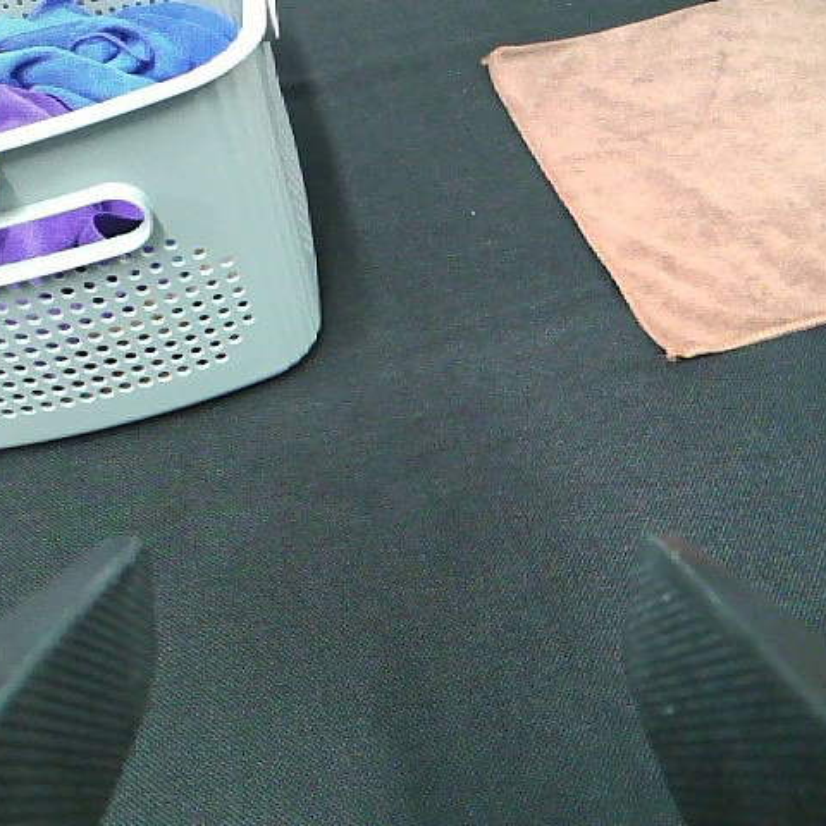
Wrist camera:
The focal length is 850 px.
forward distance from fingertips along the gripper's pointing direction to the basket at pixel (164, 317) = 30 centimeters
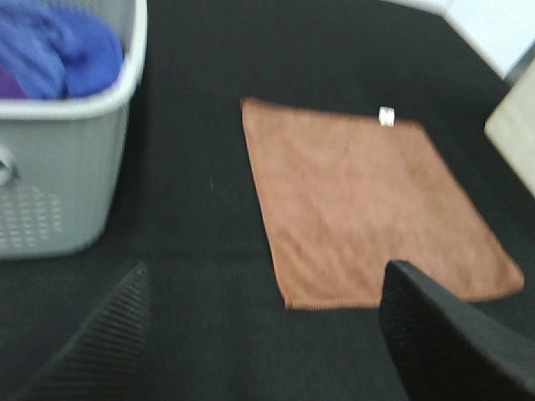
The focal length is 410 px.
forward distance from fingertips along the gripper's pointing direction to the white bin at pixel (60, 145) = 15 centimeters
